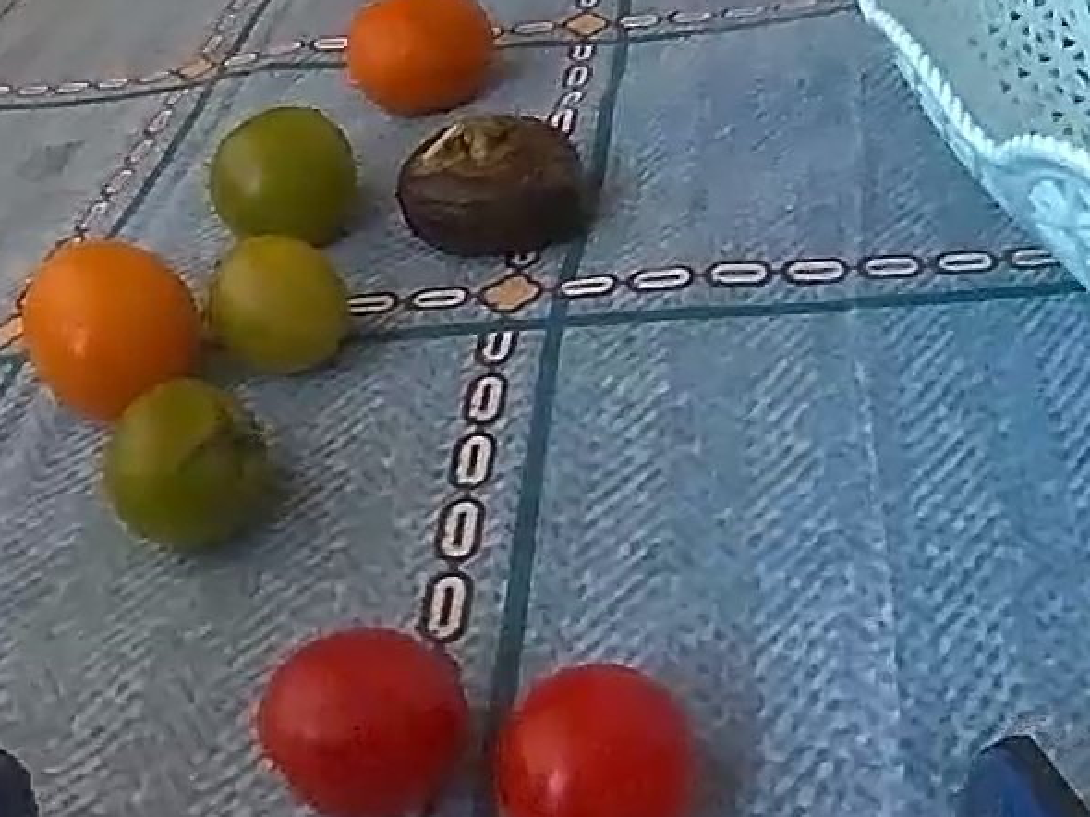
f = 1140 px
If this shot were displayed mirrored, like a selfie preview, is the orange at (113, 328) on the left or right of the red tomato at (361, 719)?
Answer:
right
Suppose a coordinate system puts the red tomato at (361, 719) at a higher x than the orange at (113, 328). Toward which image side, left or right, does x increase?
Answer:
right
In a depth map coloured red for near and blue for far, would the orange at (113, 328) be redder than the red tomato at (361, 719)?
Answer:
no
